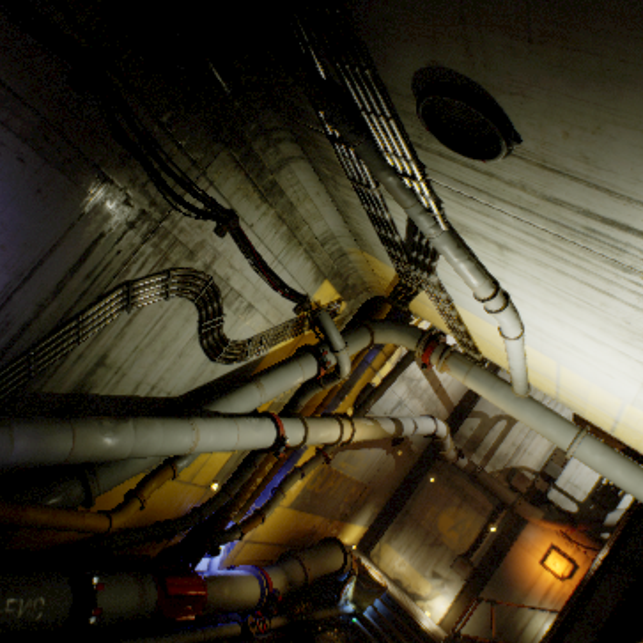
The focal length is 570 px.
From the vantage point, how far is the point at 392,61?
14.0ft

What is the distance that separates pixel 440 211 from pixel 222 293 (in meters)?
3.70

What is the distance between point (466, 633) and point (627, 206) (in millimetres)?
19666

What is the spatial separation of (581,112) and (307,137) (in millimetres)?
3887

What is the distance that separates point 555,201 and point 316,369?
636cm

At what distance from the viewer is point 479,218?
5.87 metres

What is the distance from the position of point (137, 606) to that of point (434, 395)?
42.3 ft

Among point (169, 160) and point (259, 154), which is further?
point (259, 154)

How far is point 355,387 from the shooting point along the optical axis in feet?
46.9

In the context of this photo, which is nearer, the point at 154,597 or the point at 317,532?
the point at 154,597

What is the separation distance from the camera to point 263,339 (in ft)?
32.1

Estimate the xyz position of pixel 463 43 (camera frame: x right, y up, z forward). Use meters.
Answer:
(0.92, 1.82, 3.62)

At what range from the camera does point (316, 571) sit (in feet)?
49.9

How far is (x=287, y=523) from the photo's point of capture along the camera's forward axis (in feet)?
51.5

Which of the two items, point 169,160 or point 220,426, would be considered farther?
point 220,426

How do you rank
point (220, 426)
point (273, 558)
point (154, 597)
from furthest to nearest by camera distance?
point (273, 558)
point (154, 597)
point (220, 426)

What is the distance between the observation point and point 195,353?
8.74 metres

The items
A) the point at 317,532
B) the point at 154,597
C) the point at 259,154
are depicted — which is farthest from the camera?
the point at 317,532

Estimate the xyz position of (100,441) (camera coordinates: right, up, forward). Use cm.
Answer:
(-247, -132, 627)

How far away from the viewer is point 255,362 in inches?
403

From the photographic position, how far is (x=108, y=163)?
226 inches

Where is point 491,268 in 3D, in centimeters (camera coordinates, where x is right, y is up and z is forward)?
(195, 66, 688)

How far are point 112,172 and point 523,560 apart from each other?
19542 millimetres
